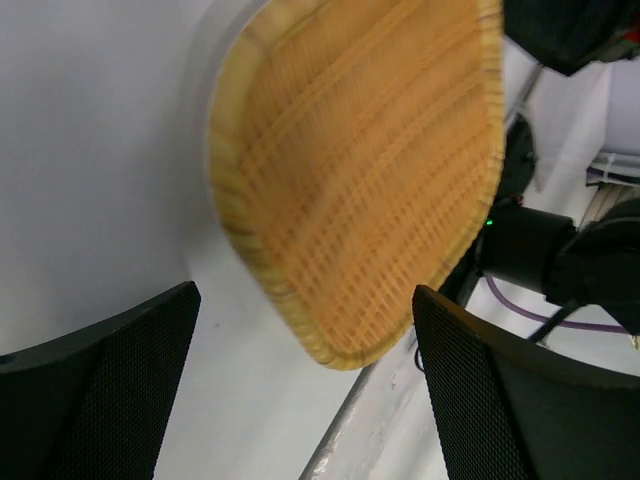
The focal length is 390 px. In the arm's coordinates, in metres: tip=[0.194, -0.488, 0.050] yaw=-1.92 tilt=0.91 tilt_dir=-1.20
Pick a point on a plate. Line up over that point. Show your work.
Plate: at (370, 170)
Spot straight below the gripper: (270, 273)
Error right in the picture: about 0.066 m
Error up in the picture: about 0.036 m
Picture right, in the arm's axes = (cos(yaw), sin(yaw)) = (cos(-1.92), sin(-1.92)) = (-0.342, -0.940)
Picture up, in the arm's axes = (-sin(yaw), cos(yaw)) = (0.940, -0.342)
Move = error right * picture right + error up * picture up = 0.066 * (-0.342, -0.940) + 0.036 * (0.940, -0.342) = (0.011, -0.074) m
Target = tip + move = (0.194, -0.488) + (0.011, -0.074) = (0.205, -0.562) m
Length of the move = sqrt(0.011^2 + (-0.074)^2) = 0.075 m
Already lined up (within 0.02 m)? 0.075 >= 0.02, so no
